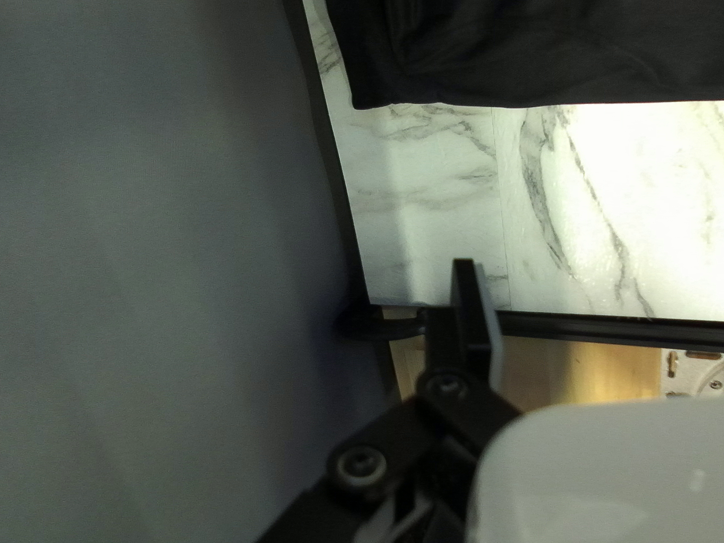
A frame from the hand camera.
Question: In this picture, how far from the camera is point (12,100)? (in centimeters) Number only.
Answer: 31.2

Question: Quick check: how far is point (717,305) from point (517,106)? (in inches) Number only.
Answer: 9.4

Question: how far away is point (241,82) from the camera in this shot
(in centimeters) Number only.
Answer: 45.2

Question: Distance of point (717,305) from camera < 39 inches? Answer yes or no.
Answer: Yes

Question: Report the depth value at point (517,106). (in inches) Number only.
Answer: 17.0

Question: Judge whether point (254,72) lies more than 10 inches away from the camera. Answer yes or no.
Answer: Yes

